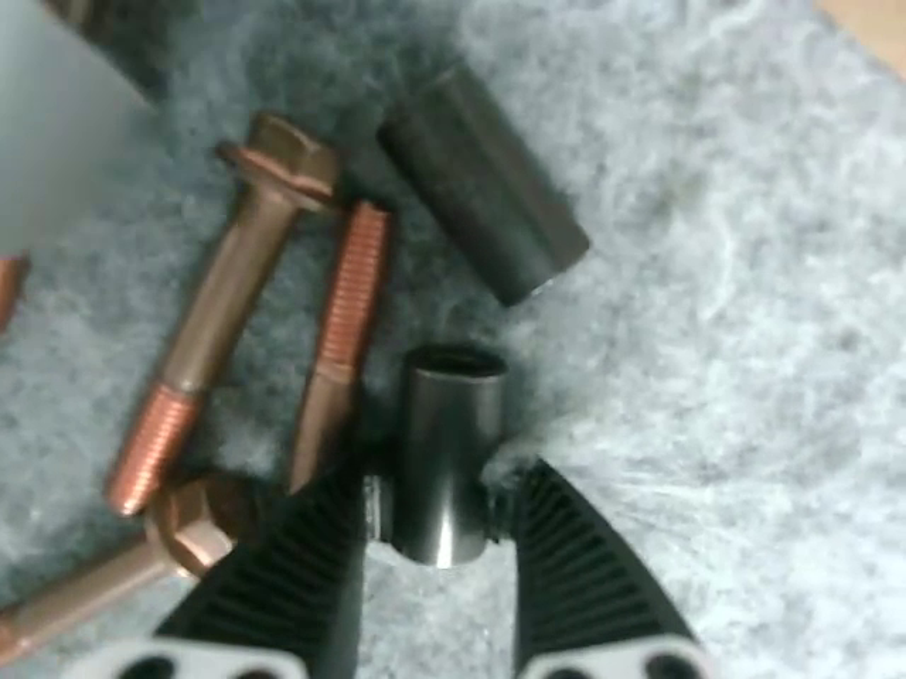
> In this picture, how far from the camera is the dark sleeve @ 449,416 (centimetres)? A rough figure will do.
10 cm
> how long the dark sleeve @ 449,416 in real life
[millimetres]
38 mm
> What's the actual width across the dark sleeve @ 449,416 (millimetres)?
17 mm
